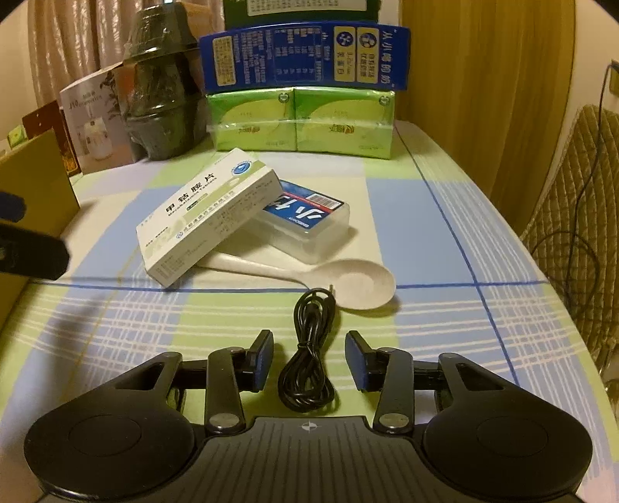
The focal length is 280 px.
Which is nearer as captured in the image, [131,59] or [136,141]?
[131,59]

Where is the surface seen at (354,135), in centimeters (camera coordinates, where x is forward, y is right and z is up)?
(35.1, 6.0, 17.5)

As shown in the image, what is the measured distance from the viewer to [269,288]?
0.675ft

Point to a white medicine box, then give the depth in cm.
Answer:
(209, 214), 19.8 cm

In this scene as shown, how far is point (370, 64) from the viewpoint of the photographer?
0.289 metres

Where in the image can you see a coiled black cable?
[308, 359]

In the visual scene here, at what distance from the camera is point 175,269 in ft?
0.660

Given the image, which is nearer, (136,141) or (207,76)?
(207,76)

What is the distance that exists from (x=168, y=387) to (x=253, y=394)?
79 mm

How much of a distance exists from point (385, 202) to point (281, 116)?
0.191m

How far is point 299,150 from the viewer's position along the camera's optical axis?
384 millimetres

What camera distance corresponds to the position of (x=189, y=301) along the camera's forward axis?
0.197m

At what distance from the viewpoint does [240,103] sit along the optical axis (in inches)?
13.68

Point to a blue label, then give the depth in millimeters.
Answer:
(306, 224), 207 millimeters

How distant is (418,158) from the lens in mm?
376

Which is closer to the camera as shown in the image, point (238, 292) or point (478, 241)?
point (238, 292)

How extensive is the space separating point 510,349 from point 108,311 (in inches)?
11.74

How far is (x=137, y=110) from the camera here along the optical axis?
33.7cm

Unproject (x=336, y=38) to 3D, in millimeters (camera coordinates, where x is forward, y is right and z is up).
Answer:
(272, 35, 281)

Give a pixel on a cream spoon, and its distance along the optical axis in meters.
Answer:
[348, 282], 0.201 meters

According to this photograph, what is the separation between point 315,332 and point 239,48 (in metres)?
0.365
